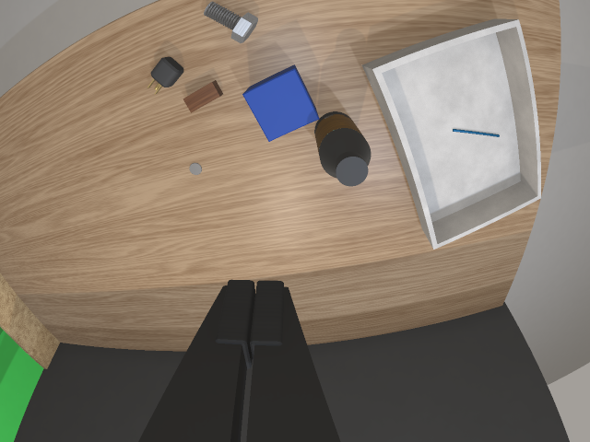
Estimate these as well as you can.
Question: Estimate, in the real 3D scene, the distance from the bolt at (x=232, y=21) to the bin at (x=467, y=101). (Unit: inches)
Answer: about 12 in

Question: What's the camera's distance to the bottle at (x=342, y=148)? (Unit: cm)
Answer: about 27 cm

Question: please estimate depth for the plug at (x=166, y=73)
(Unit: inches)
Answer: about 12 in

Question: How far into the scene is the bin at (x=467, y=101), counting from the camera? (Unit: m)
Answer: about 0.33 m

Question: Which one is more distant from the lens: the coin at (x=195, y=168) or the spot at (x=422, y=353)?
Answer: the spot at (x=422, y=353)

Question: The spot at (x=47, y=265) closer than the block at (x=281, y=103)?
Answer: no

